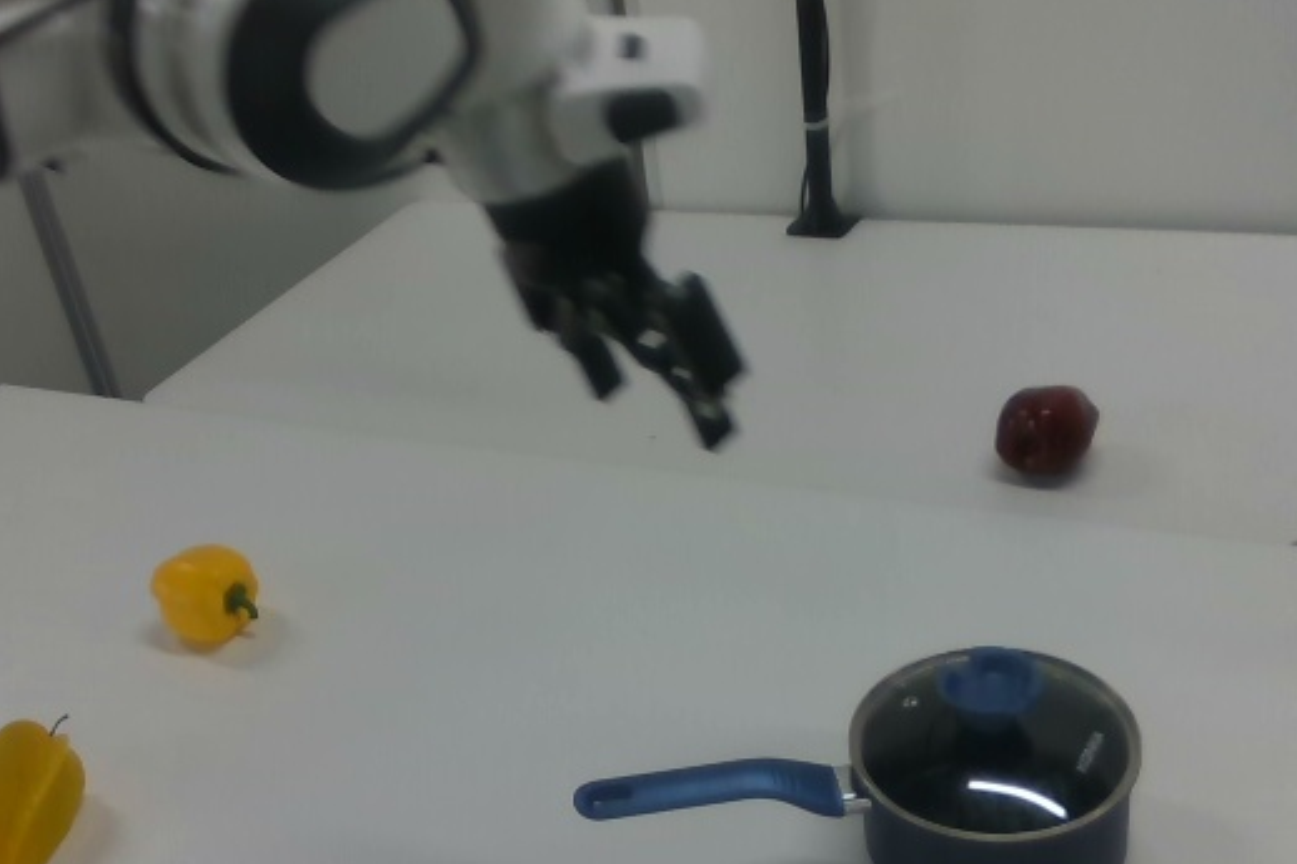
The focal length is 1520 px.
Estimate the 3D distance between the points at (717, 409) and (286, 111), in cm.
27.5
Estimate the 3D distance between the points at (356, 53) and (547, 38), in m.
0.101
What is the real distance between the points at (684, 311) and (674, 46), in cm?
11.8
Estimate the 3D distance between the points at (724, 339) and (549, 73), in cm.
15.2
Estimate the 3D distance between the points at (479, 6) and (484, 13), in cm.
0.4
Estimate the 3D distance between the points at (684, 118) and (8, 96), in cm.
28.1
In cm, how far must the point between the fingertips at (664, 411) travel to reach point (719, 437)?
5.8
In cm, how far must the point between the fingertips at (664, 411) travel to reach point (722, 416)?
5.9
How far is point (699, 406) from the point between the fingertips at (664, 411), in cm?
5.9
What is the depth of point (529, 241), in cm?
70.7
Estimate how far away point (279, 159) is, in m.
0.589
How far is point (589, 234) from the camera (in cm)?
70.2
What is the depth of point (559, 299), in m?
0.765
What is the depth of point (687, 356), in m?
0.719
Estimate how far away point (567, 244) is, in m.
0.704
